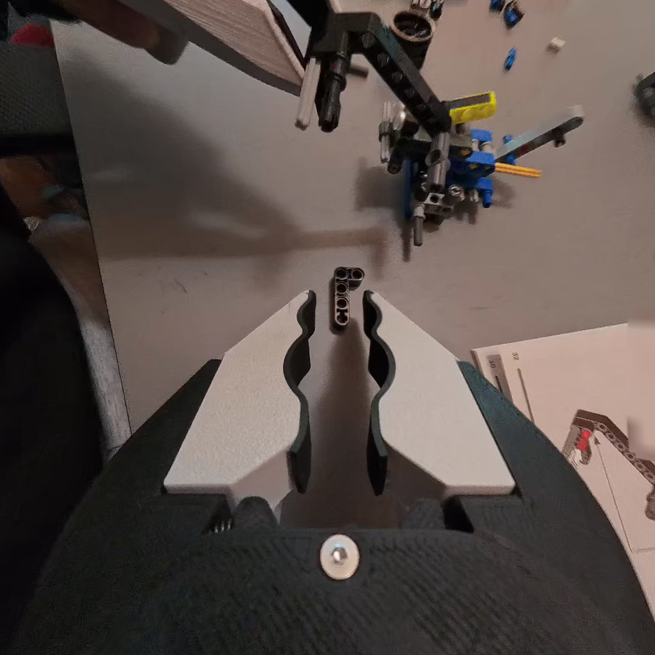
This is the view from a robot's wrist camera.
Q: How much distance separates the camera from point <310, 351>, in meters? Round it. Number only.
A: 0.16
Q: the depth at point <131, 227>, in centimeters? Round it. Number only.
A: 17
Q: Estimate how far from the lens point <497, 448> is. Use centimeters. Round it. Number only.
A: 7
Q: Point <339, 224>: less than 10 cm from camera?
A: No
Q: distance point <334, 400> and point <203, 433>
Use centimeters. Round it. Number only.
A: 9
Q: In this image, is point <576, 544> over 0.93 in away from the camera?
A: Yes
